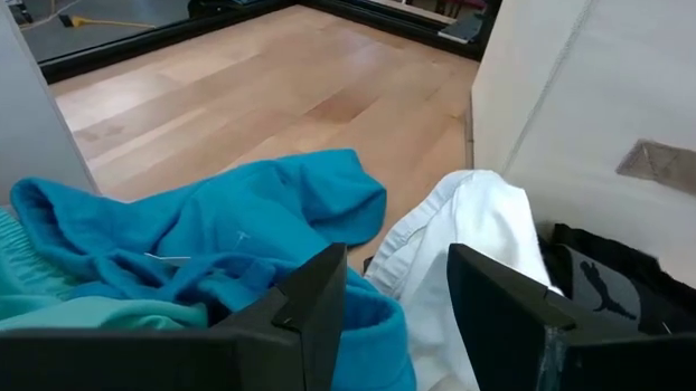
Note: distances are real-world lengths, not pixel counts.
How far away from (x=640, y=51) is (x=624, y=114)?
36 mm

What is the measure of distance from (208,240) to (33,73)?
5.07 inches

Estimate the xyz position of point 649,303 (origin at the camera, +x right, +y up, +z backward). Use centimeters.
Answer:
(15.2, -5.5, -17.8)

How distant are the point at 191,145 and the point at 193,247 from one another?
0.572 ft

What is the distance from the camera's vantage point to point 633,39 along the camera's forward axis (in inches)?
7.14

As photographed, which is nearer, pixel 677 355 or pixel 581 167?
pixel 677 355

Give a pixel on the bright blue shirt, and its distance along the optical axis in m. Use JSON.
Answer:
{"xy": [206, 234], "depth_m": 0.200}

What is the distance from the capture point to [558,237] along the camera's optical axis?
24.6 centimetres

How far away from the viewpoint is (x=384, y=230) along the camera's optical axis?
0.956ft

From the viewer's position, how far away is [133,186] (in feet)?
0.98

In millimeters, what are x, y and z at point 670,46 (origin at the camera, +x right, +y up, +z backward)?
(164, 76, -180)

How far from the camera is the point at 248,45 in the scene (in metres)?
0.53

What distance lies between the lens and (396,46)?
59.4 centimetres

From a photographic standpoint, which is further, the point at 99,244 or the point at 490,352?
the point at 99,244

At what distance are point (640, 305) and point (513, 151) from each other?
11.2 cm

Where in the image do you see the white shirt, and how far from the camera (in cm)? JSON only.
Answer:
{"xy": [469, 234], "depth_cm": 17.9}

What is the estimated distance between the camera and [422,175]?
13.76 inches

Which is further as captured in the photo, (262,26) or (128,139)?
(262,26)

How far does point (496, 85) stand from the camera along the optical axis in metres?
0.34
